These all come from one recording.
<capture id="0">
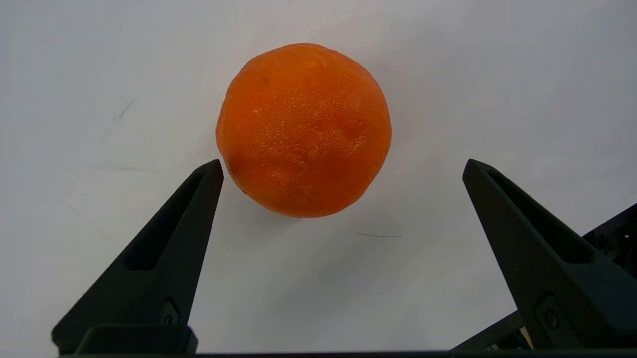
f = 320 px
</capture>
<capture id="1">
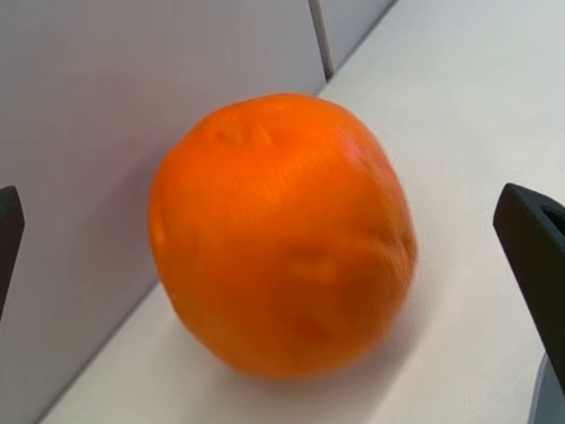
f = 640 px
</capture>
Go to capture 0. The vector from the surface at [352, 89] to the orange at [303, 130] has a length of 2 cm.
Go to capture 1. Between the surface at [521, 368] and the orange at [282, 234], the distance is 9 cm.
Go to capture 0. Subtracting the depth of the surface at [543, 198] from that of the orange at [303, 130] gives -9 cm.
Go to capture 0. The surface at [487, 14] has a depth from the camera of 17 cm.
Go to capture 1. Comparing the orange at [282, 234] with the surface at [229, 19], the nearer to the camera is the orange at [282, 234].
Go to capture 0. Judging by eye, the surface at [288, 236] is 20 cm from the camera.
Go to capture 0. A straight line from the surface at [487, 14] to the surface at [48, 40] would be 23 cm long.
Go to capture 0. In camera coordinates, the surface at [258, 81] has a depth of 11 cm.
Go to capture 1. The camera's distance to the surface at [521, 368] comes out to 19 cm.
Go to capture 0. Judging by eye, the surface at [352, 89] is 11 cm from the camera.
